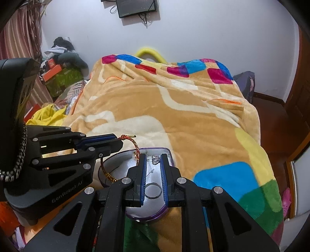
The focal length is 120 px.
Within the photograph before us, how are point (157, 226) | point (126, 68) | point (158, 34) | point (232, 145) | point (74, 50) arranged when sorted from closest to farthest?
1. point (157, 226)
2. point (232, 145)
3. point (126, 68)
4. point (158, 34)
5. point (74, 50)

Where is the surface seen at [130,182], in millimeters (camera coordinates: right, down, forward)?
(-14, 37, 75)

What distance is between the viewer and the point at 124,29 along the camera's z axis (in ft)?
3.126

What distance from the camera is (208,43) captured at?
2.931 feet

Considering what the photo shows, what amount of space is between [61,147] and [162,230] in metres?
0.153

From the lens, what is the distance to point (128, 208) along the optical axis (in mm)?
102

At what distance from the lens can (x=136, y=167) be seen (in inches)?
3.81

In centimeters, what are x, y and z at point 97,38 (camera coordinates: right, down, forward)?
(-65.1, -110.4, 105.0)

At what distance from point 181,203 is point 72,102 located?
2.411 ft

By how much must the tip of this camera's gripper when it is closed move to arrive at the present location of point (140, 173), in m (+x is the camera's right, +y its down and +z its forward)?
(-0.009, -0.001, -0.041)

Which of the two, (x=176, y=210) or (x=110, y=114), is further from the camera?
(x=110, y=114)

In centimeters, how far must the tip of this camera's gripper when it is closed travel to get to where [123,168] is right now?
5.1

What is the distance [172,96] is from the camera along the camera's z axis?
266 millimetres

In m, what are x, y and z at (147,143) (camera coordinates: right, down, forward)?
(-0.006, 0.027, 0.205)

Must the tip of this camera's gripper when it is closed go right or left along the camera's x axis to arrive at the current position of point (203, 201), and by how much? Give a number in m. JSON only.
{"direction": "right", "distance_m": 0.031}

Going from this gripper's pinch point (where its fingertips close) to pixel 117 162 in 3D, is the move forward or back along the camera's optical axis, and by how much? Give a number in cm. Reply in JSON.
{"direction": "forward", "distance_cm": 2.9}

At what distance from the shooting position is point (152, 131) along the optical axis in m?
0.222

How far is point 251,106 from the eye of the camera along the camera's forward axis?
0.303 metres

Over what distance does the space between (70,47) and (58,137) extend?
1810 millimetres

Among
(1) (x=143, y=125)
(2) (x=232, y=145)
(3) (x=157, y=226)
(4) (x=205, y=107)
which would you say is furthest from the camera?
(4) (x=205, y=107)

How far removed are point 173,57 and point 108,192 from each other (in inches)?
53.52

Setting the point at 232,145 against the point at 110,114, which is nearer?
the point at 232,145

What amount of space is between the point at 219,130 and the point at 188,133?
0.061 metres

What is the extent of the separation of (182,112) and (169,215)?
184 mm

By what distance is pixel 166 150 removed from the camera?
0.159m

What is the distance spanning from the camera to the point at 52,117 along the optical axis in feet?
1.470

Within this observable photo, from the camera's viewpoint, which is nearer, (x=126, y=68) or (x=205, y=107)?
(x=205, y=107)
